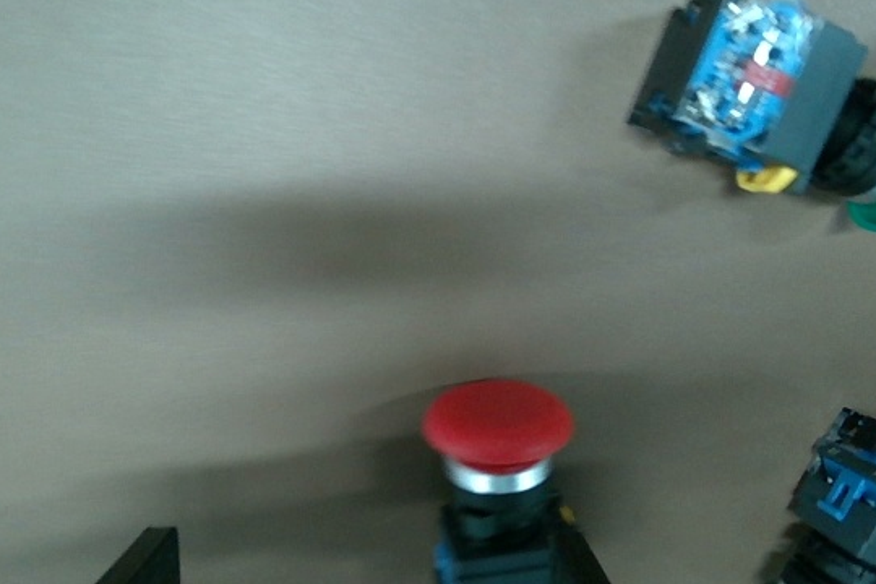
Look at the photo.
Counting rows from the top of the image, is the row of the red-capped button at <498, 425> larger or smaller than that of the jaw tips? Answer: Smaller
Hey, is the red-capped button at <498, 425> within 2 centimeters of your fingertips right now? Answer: No
